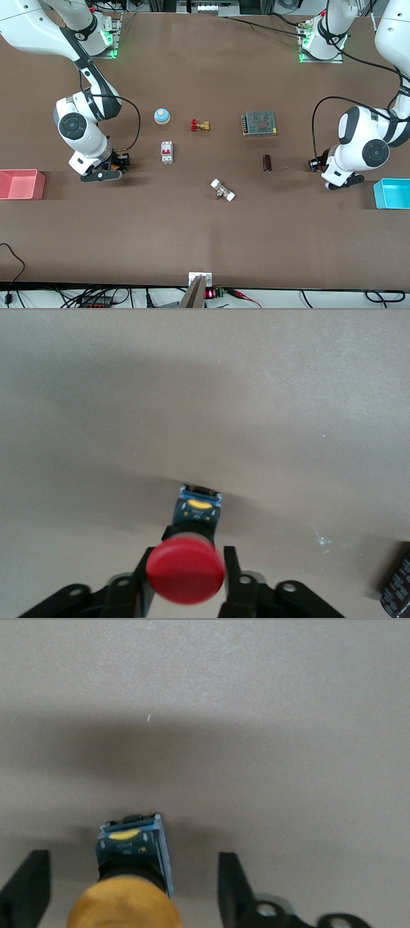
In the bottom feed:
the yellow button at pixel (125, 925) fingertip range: 4 cm
